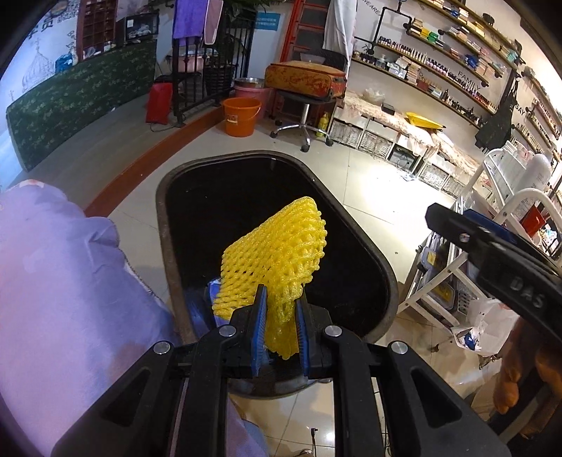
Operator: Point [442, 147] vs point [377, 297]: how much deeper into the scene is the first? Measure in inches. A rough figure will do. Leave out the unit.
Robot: 43
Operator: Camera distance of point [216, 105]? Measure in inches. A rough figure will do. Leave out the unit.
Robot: 60
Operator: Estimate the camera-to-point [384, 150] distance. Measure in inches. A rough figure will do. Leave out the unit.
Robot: 62
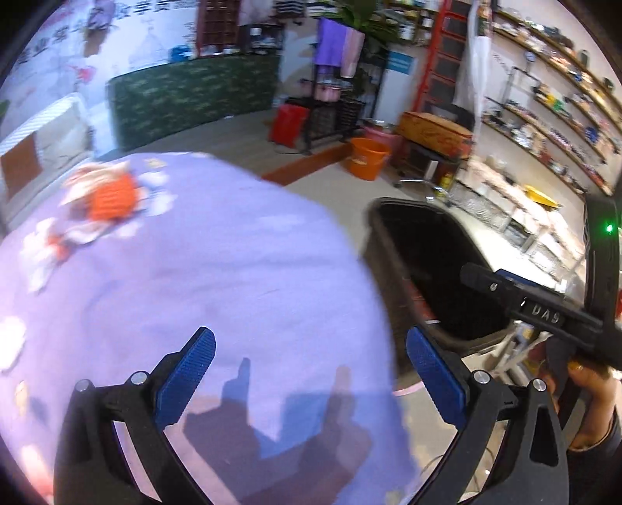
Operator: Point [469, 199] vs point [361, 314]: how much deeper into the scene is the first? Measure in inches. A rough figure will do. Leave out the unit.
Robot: 53
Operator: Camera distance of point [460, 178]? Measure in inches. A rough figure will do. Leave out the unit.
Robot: 59
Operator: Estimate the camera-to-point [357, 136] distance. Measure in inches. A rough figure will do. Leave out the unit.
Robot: 73
